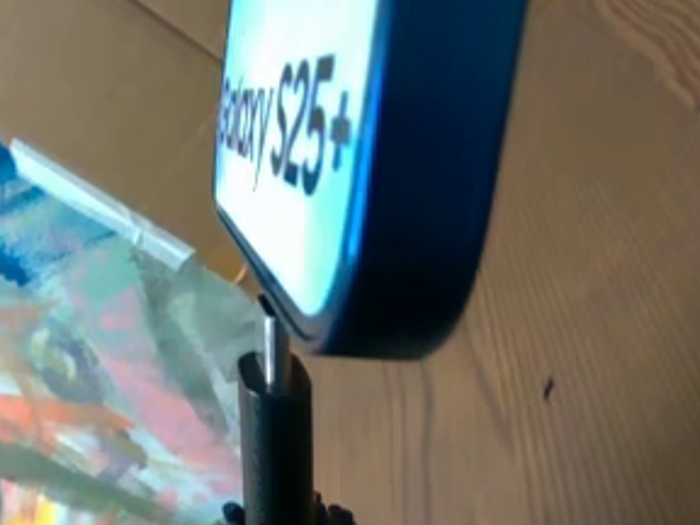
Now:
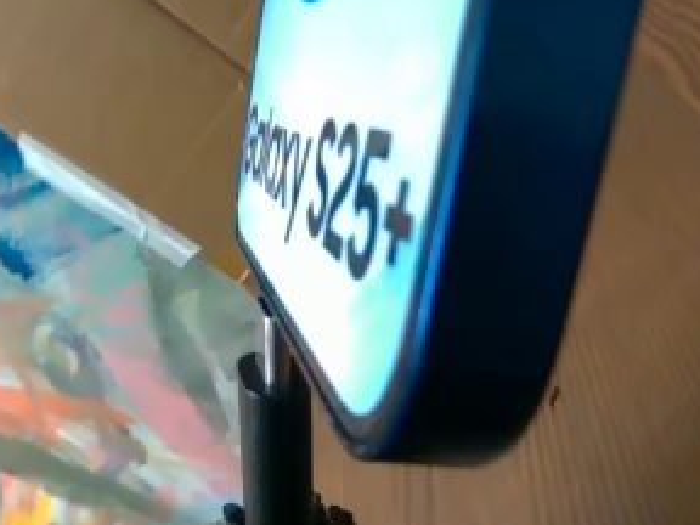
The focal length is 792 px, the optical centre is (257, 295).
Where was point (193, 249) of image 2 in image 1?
[187, 251]
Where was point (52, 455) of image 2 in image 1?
[52, 461]
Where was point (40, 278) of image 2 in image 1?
[35, 284]
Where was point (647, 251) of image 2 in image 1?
[638, 242]
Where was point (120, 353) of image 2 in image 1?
[117, 357]
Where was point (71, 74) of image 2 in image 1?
[61, 79]
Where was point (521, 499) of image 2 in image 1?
[517, 493]
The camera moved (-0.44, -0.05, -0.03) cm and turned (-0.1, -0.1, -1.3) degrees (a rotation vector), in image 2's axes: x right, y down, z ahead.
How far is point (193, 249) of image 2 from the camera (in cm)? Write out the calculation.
Match in image 1: (187, 251)
Lens distortion: small
With the camera's turn undone = (187, 251) rotated by (0.1, 0.1, 1.3) degrees = (189, 248)
Parallax in x = 189 - 193 = -4 px, too small to triangulate
Estimated depth ≈ 93.3 cm
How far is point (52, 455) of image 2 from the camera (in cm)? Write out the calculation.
Match in image 1: (52, 461)
Lens distortion: small
With the camera's turn undone = (52, 461) rotated by (0.1, 0.1, 1.3) degrees = (50, 455)
Parallax in x = 50 - 52 = -2 px, too small to triangulate
Estimated depth ≈ 118.9 cm
